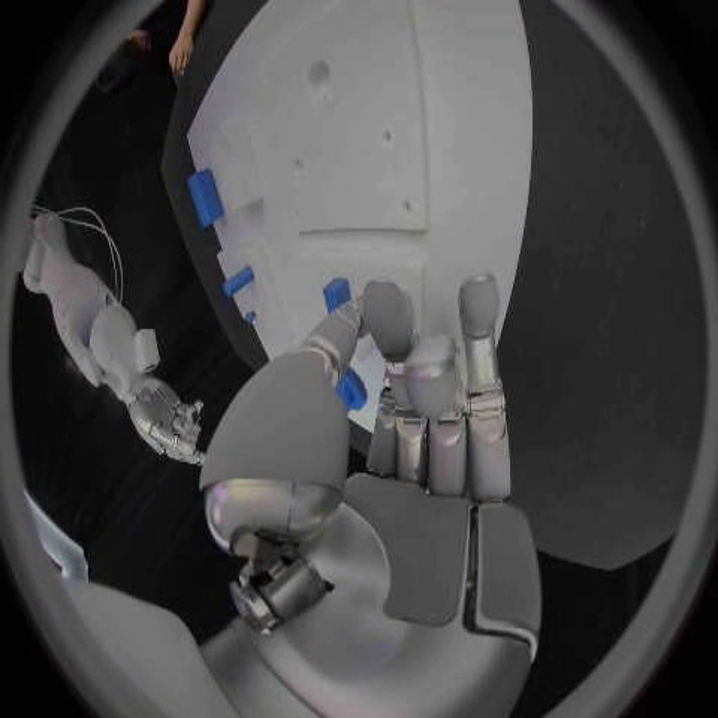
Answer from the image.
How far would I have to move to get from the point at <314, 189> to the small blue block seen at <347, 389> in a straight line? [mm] 159
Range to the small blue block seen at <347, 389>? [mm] 223
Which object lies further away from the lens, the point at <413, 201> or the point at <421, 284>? point at <421, 284>
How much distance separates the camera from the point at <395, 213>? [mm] 100
